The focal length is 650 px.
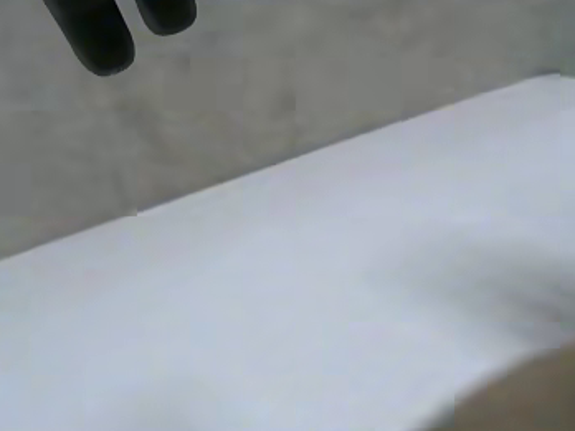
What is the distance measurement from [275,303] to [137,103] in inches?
13.29

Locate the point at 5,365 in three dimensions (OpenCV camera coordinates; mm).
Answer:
(-204, 109, 496)

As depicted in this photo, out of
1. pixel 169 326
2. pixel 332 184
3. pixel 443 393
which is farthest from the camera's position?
pixel 332 184

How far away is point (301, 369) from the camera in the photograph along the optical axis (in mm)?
402

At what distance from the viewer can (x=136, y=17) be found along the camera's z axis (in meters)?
0.695

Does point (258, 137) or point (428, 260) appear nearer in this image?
point (428, 260)

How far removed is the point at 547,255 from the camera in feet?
1.511

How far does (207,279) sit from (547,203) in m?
0.296

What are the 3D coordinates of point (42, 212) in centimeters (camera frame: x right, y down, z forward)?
(-25.5, -0.4, 70.5)

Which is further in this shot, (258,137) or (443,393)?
(258,137)

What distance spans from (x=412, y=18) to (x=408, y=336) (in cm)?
57.4

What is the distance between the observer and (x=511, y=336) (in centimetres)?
38.3

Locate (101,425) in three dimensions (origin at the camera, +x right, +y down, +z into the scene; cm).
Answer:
(-11.1, 12.6, 40.5)

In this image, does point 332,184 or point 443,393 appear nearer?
point 443,393

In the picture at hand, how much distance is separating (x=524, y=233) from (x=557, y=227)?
2.8 centimetres

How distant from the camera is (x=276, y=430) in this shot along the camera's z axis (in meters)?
0.358

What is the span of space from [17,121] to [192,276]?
0.861 feet

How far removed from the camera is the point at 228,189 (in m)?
0.765

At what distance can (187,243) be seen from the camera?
633 millimetres

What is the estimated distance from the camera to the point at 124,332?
499mm

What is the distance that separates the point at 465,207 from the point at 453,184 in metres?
0.063

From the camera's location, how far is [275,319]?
18.26 inches

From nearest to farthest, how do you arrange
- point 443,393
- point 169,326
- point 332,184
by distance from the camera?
1. point 443,393
2. point 169,326
3. point 332,184
